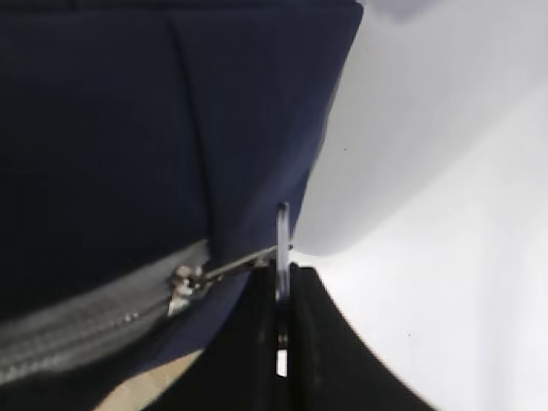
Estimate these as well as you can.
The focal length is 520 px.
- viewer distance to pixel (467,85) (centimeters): 17.8
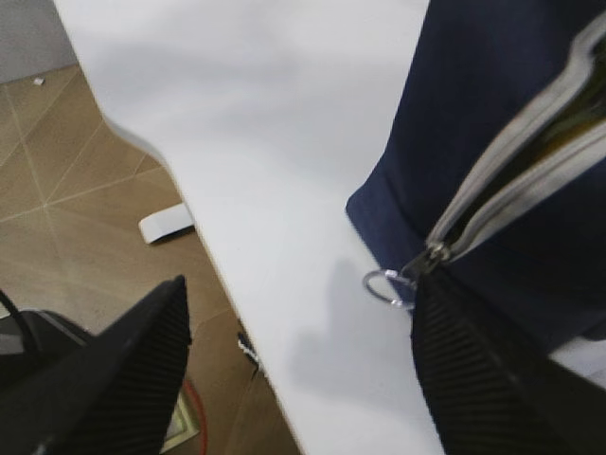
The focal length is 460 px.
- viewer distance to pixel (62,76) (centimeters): 130.8
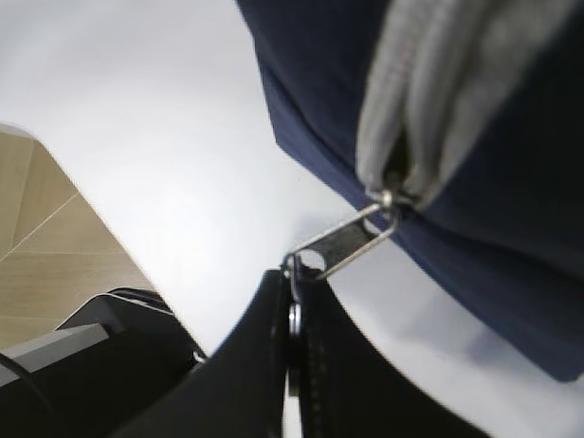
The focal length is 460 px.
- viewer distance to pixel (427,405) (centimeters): 6.5
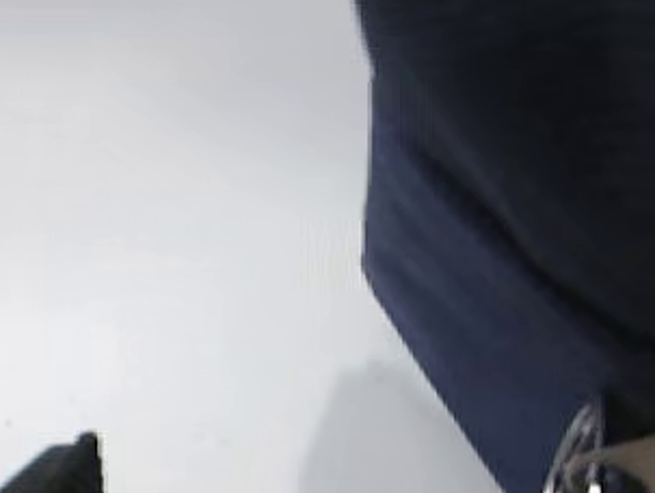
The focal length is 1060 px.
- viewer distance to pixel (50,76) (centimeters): 22.2
